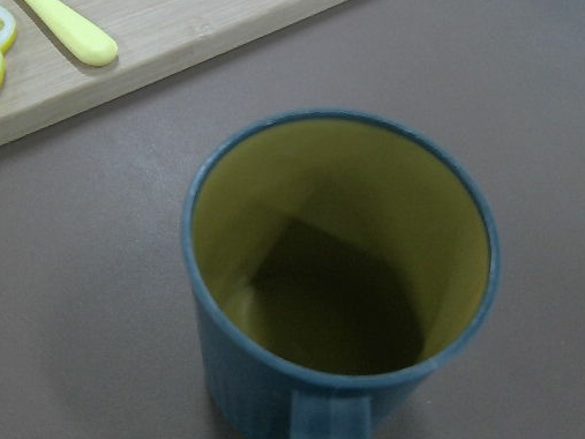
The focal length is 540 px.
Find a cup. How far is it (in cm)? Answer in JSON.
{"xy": [339, 240], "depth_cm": 20.3}
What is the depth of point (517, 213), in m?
0.264
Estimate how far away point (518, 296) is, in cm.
23.7
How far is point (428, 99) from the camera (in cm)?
30.9
